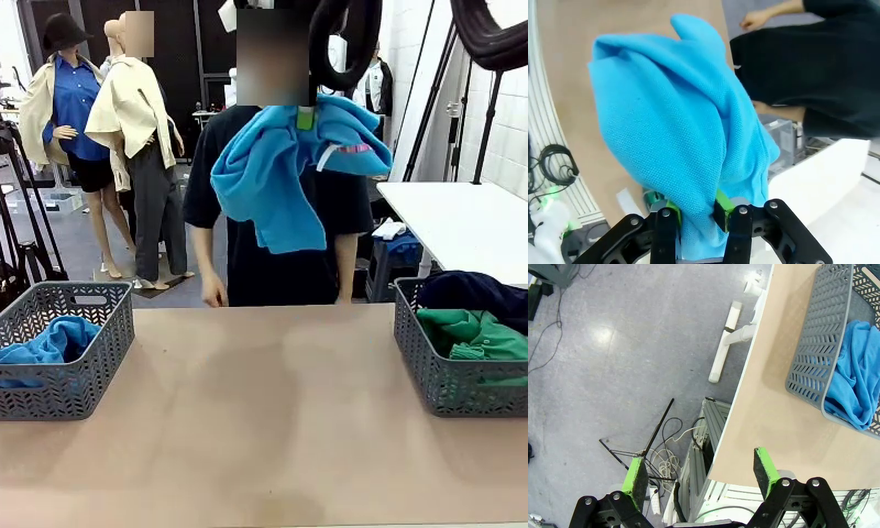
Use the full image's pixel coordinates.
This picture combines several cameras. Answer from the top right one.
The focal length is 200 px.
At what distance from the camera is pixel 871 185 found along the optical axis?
6.045 ft

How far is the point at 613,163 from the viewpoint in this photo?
59.6 cm

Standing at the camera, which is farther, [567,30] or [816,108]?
[816,108]

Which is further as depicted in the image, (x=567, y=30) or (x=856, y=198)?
(x=856, y=198)

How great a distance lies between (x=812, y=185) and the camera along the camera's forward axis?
1044 mm

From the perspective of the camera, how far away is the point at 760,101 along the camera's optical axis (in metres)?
0.826

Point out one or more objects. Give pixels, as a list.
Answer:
- cloth (676,149)

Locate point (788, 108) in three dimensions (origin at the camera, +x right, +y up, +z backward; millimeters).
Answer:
(344, 119, -760)

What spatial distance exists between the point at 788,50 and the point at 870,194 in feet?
7.504

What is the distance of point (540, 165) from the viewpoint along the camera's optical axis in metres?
0.604

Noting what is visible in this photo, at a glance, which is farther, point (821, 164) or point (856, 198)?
point (856, 198)

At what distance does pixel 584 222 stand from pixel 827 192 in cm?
146.5

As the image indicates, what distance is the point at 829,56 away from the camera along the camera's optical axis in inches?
18.56

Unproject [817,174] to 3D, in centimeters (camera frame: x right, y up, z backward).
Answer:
(66.9, -21.6, -103.4)

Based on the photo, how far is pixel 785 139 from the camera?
6.394 ft

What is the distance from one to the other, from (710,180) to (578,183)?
800mm

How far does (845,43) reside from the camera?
0.416 meters

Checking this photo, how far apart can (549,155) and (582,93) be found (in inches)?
13.19
